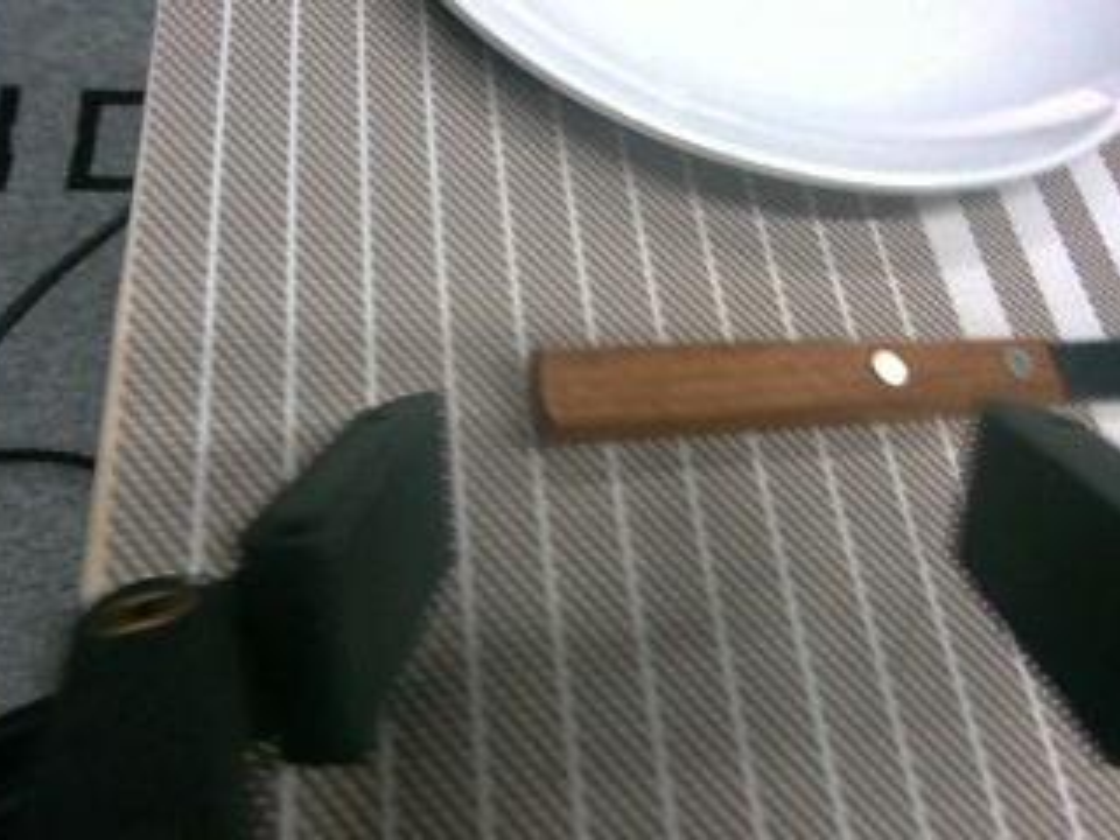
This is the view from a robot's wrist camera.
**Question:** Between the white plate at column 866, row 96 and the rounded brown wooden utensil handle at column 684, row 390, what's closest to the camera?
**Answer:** The rounded brown wooden utensil handle.

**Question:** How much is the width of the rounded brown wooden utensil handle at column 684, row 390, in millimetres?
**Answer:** 14 millimetres.

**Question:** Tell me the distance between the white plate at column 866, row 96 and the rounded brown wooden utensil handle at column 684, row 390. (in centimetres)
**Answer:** 9.8 centimetres.

